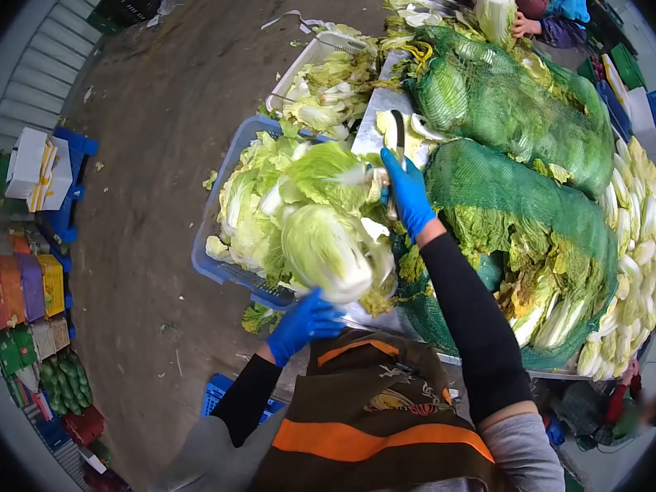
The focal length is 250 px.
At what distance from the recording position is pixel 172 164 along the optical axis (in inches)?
52.54

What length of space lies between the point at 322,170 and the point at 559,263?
55.1 centimetres

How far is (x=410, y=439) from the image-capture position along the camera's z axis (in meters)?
0.165

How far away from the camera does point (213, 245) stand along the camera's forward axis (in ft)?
2.697

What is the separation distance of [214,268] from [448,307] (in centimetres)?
78.4

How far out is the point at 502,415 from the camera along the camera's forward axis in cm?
17.4

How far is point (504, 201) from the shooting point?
38.3cm

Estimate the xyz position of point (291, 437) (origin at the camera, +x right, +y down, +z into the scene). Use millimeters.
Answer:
(-33, 178, 181)

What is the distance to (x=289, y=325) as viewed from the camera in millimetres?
414

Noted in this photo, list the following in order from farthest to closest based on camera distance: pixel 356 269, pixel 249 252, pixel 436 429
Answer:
pixel 249 252
pixel 356 269
pixel 436 429

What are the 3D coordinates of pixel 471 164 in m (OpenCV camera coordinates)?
(0.280, -0.156, 0.415)

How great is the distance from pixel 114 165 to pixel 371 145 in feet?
6.300

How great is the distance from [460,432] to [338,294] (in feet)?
0.996

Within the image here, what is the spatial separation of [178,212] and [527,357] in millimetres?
1751

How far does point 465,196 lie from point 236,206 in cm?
64.8

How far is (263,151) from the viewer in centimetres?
83.9

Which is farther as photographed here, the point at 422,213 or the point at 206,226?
the point at 206,226

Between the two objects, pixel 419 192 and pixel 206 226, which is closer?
pixel 419 192

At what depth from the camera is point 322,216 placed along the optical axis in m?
0.490

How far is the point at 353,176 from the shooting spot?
0.438 meters

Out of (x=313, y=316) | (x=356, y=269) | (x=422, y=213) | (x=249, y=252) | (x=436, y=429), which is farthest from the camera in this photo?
(x=249, y=252)

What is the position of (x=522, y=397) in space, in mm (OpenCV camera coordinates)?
(218, 174, 178)

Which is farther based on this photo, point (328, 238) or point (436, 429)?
point (328, 238)
